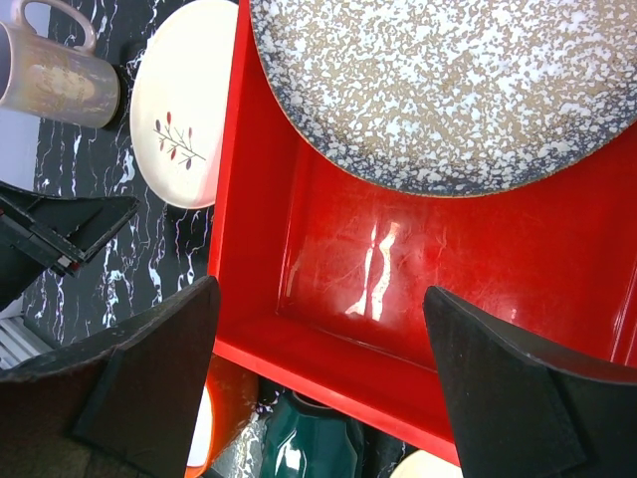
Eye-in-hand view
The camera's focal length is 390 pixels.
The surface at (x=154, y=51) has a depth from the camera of 43 centimeters.
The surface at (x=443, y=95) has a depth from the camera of 25 centimeters.
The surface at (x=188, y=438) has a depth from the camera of 12 centimeters.
